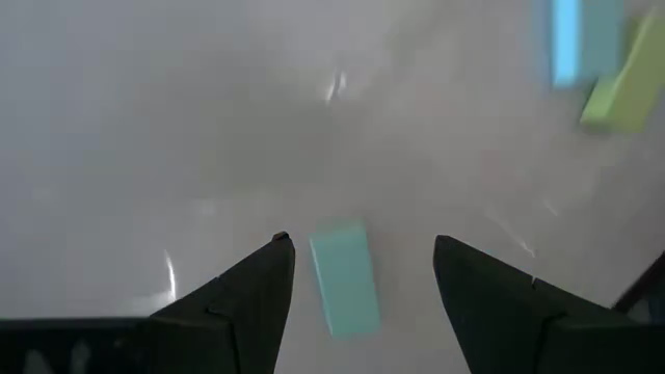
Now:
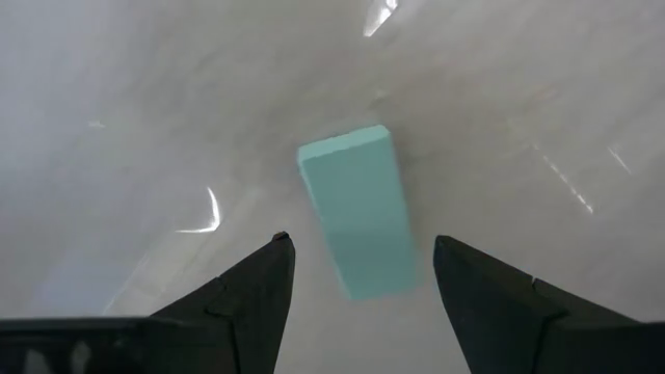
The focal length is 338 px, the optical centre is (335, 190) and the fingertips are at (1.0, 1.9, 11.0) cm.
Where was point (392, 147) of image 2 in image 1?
[365, 236]
